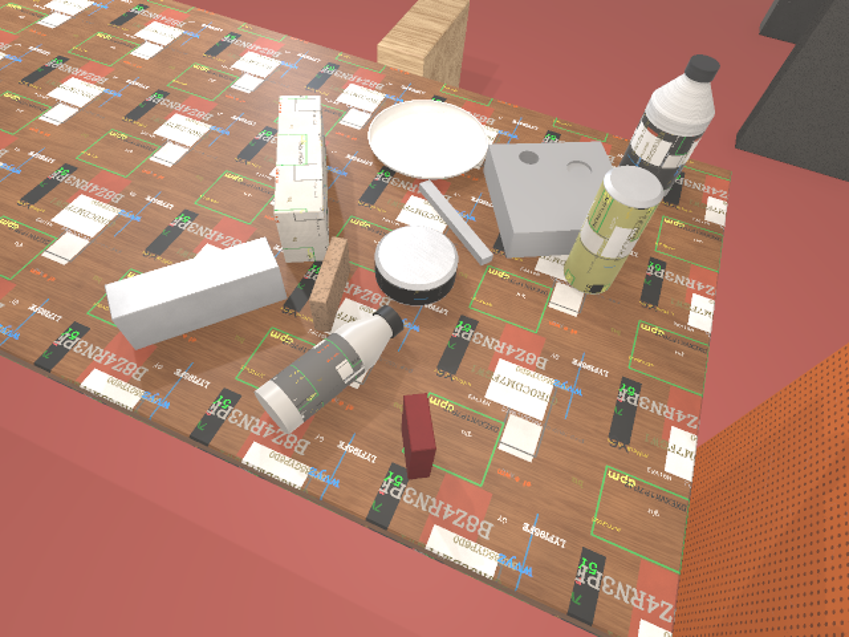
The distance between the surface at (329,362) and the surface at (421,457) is 4.5 inches.
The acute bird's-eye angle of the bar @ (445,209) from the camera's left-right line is 59°.
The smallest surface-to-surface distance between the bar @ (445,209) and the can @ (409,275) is 1.1 inches.
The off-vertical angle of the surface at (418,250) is 90°.
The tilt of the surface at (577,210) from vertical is 90°.
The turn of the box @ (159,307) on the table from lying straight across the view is 27°.
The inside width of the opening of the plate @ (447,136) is 5.9 inches.
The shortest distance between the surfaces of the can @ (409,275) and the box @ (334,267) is 1.0 inches.
